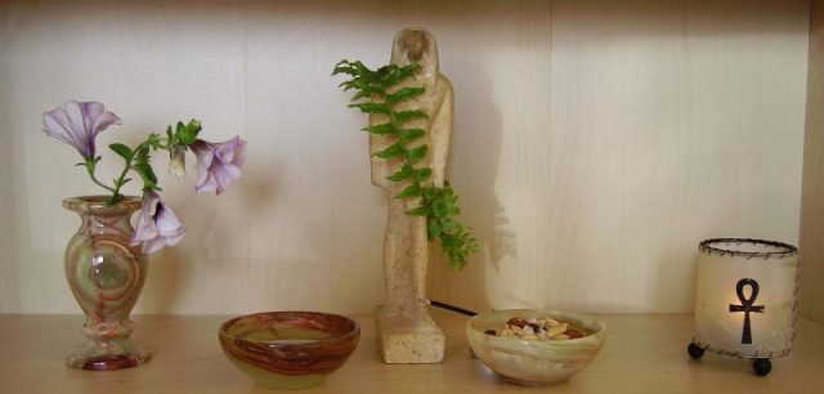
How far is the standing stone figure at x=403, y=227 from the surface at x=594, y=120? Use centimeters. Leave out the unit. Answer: 22.4
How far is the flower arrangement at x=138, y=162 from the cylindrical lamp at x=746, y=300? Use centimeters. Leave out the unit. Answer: 46.7
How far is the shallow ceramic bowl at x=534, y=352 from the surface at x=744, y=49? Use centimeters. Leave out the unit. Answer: 38.2
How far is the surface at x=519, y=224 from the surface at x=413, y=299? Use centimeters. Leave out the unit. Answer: 17.0
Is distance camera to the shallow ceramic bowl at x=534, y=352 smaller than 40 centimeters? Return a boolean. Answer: false
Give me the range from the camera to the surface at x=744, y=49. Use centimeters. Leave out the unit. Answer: 106.6
